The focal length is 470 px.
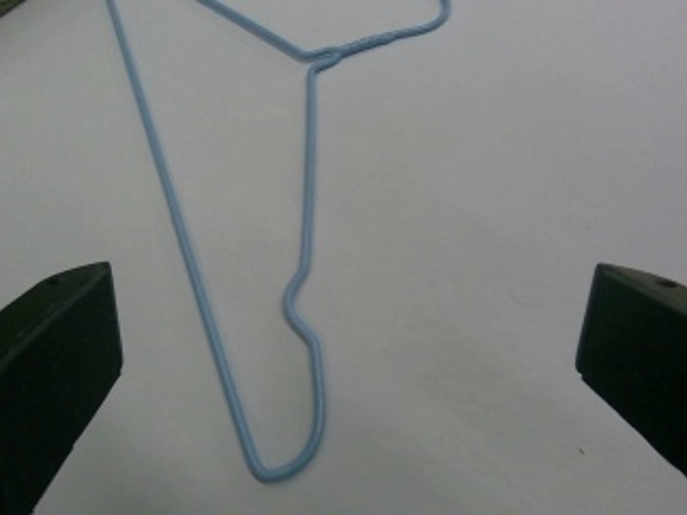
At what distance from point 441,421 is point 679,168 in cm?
17.0

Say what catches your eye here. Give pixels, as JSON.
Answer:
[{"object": "hanger", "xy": [282, 468]}]

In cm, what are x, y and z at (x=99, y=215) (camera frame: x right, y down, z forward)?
(-12.7, -2.2, 23.3)

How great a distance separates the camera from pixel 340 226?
0.743ft

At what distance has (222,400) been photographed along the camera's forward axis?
19.1 cm

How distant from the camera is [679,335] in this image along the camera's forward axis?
76mm

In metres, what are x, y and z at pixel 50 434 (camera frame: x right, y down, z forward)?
(-0.043, 0.026, 0.065)

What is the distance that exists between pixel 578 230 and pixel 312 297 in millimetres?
125

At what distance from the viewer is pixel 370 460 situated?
0.180 meters

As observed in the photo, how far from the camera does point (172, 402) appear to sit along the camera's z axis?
0.626 ft

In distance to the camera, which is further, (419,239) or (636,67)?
(636,67)

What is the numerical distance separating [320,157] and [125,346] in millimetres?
133

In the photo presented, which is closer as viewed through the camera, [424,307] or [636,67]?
[424,307]

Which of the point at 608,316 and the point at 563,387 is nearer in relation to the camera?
the point at 608,316

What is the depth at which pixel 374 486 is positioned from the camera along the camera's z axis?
176 millimetres

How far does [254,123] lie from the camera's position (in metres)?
0.257

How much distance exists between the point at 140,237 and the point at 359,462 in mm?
148

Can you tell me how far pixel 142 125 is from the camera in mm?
259
